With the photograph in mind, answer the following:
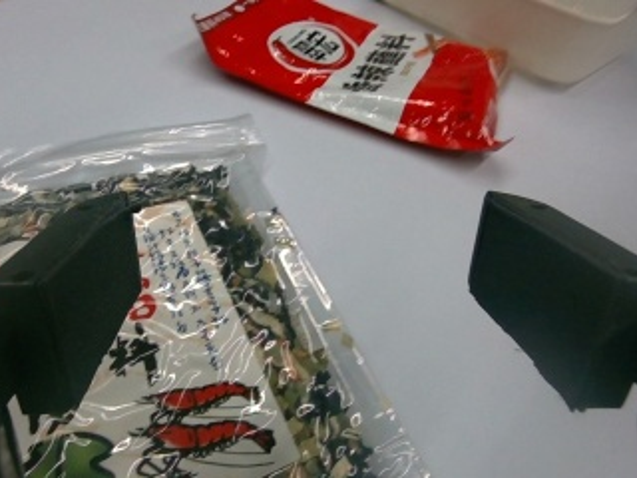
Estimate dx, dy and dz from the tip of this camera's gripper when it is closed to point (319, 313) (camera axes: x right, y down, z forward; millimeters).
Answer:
(5, 34, 66)

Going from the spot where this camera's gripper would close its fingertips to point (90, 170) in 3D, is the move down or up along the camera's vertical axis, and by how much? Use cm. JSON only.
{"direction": "up", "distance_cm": 2.9}

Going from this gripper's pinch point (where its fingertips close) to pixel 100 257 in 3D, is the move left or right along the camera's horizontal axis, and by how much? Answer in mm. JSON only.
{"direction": "left", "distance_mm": 36}

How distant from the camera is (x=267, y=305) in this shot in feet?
0.558

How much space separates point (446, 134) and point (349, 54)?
11.7 cm

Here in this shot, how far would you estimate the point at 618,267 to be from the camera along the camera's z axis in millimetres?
76

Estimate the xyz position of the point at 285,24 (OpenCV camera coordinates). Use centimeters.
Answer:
(-2.6, -16.9, 33.8)

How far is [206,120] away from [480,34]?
236 mm

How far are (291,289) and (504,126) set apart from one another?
209mm

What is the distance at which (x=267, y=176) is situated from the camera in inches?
9.23

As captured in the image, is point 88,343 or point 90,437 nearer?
point 88,343

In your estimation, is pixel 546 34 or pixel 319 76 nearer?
pixel 319 76

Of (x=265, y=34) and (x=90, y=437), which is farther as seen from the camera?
(x=265, y=34)

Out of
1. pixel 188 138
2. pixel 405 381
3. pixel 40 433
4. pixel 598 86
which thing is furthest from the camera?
pixel 598 86

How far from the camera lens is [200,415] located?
137 millimetres

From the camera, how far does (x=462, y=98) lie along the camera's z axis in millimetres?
273

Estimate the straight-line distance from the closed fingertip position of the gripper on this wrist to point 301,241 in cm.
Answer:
10.1

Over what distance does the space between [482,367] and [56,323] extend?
165mm

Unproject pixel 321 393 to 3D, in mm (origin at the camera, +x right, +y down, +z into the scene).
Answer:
(1, 54, 152)

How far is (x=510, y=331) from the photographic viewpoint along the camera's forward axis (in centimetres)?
9.4

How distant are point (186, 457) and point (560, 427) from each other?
0.139 metres

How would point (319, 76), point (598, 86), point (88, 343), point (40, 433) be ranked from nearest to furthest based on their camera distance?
point (88, 343) → point (40, 433) → point (319, 76) → point (598, 86)

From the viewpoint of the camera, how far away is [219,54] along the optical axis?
28.2 cm

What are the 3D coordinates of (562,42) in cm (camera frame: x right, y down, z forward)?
(17.0, -13.7, 31.7)

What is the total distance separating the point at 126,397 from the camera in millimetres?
135

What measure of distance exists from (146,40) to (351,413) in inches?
11.61

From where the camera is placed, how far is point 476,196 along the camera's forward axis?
251 millimetres
